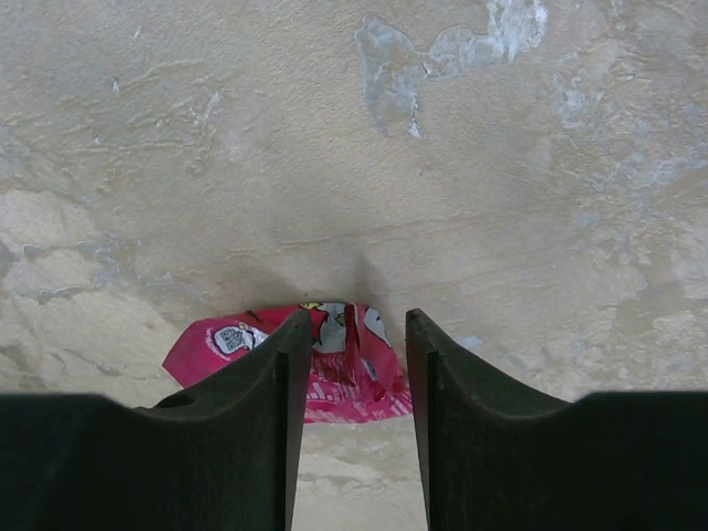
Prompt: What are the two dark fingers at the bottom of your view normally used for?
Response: They are gripper fingers, used for grasping and picking things up.

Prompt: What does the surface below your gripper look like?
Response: It is a rough, greyish-beige surface, like worn concrete, with pale patches and scuffs.

Prompt: Tell me: point x=378, y=53 or point x=139, y=295, which is nearer the camera?
Response: Point x=378, y=53

Prompt: How far back from the lens is the pink-red packet at x=332, y=360?
Response: 16.0cm

Prompt: Depth of point x=361, y=344 from the viewer?
Response: 16.0cm

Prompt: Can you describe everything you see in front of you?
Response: I see a crumpled pink-red packet with some printed designs on it, lying on a worn, greyish-beige surface. Two dark gripper fingers reach in from the bottom of the view, and one of them covers part of the packet. The surface has pale, patchy marks in several places.

